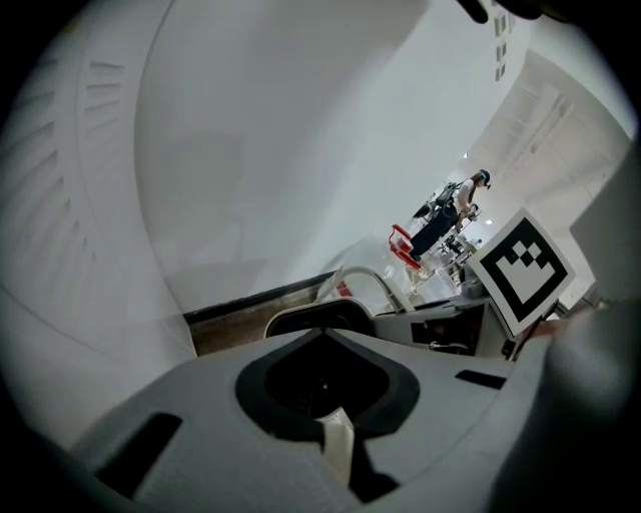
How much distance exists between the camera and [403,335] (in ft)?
0.424

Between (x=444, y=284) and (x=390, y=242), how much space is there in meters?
1.516

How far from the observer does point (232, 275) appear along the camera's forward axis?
0.378 m

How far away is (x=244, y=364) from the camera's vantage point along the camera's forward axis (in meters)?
0.061

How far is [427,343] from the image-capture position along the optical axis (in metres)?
0.107

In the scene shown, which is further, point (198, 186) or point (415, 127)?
point (415, 127)

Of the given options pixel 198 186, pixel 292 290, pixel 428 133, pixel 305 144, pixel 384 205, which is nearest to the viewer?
pixel 198 186

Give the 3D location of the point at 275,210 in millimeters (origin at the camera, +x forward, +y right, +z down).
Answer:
(299, -92, -93)

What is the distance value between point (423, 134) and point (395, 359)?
1.859 ft

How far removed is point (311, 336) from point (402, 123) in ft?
1.502

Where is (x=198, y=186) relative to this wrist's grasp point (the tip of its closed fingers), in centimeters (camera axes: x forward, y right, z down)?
(6.0, -18.1, -15.1)

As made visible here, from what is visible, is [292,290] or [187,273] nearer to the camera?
[187,273]

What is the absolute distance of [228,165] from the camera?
0.176 metres

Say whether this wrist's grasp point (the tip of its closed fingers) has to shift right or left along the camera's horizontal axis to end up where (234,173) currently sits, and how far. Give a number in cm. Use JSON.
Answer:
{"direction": "left", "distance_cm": 13.5}

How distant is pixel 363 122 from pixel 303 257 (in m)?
0.420

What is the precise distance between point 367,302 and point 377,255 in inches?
7.35

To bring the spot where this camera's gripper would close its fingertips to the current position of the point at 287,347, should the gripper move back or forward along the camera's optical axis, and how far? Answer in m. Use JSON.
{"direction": "back", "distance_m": 0.030}

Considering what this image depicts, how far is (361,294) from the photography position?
568 millimetres

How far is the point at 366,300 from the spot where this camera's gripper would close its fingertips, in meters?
0.505

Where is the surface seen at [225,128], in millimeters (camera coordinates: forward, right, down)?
(136, -117, -157)

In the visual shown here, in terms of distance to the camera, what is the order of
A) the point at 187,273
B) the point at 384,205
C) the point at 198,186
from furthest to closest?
1. the point at 384,205
2. the point at 187,273
3. the point at 198,186

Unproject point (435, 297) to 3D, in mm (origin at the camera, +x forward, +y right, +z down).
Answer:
(1526, 1368, 494)

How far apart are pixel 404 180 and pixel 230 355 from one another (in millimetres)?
653

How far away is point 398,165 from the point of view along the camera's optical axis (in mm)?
400

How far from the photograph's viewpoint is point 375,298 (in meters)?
0.552

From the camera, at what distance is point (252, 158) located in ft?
0.621

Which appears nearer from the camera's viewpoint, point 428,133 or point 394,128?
point 394,128
